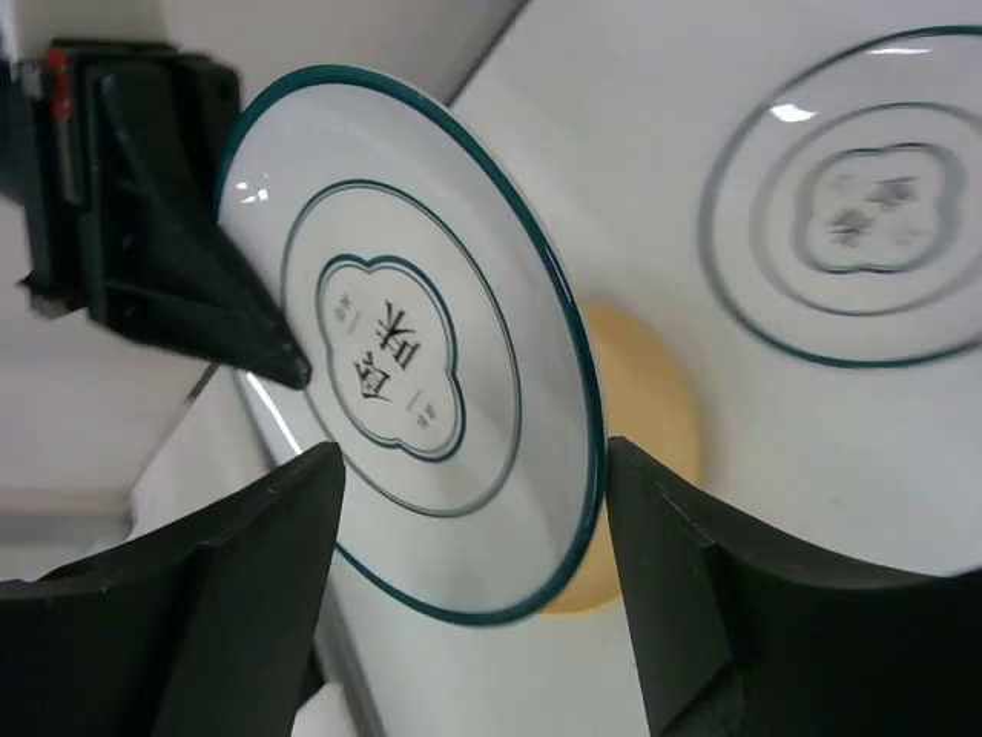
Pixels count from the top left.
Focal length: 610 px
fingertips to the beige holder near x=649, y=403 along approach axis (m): 0.139
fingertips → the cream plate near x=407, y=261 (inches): 2.5
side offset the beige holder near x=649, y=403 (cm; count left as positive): -9.9
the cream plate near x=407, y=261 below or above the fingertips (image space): above
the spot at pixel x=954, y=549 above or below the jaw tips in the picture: below
